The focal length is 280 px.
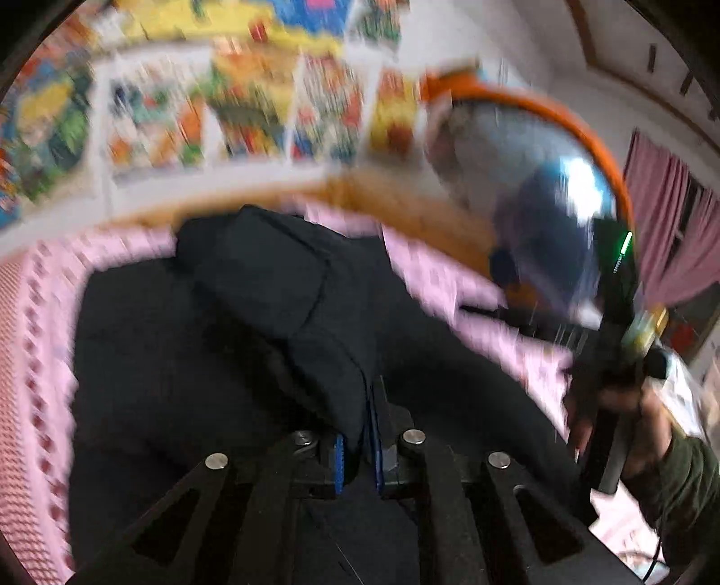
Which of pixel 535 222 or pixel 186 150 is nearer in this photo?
pixel 535 222

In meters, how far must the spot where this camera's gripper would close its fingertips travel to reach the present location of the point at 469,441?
0.16

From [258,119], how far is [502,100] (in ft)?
2.03

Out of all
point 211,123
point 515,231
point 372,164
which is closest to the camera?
point 515,231

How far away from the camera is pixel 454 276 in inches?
18.94

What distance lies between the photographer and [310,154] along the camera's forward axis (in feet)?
2.55

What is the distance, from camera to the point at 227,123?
1.810 feet

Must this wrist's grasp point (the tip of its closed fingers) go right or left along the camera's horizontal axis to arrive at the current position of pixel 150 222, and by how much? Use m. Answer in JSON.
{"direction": "left", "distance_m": 0.505}

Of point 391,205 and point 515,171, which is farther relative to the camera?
point 391,205

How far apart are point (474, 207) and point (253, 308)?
1.925 feet

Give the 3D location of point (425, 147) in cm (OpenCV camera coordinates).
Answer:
(18.0, -42.5, 61.9)

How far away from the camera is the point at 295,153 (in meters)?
0.74

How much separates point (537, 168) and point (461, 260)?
0.30 meters

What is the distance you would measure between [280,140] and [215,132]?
7.92 inches

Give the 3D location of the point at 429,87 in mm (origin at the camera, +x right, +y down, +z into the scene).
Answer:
(187, -570, 519)

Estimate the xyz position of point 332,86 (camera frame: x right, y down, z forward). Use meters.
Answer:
(-0.073, -0.703, 0.658)

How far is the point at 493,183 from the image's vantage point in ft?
1.52

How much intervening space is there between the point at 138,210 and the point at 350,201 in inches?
25.79

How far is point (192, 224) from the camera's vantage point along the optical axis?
0.35 metres

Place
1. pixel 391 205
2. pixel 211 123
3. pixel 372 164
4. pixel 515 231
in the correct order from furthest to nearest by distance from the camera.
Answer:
pixel 372 164
pixel 391 205
pixel 211 123
pixel 515 231

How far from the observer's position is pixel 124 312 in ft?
0.80

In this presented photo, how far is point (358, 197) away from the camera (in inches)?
33.33

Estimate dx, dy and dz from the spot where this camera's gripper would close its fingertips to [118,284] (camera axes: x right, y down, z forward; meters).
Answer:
(-0.315, -0.071, 0.138)

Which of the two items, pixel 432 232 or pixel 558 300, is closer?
pixel 558 300

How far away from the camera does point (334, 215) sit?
62.9 cm

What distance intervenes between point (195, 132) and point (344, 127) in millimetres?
488

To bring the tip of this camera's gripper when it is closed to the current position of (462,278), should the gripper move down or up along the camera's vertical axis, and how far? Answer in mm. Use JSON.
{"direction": "up", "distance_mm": 95}
